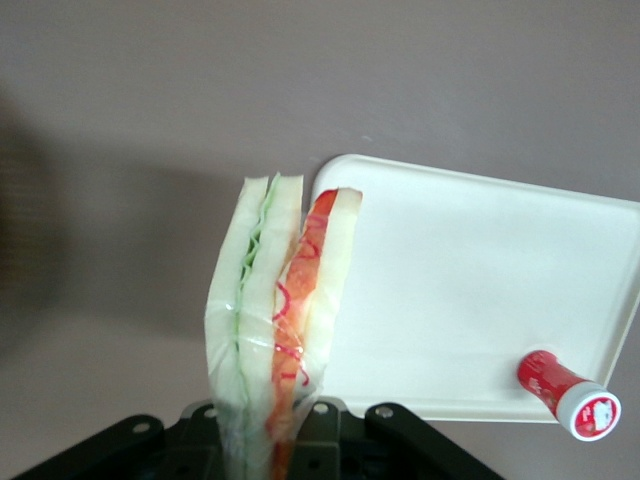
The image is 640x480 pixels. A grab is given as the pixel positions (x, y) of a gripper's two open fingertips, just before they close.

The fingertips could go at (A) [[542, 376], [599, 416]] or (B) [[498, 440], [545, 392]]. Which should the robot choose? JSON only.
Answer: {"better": "A", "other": "finger_hits_object"}

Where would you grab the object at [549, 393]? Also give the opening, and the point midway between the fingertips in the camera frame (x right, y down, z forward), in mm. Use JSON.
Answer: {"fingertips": [[545, 424], [597, 369]], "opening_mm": 74, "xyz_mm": [245, 150, 380]}

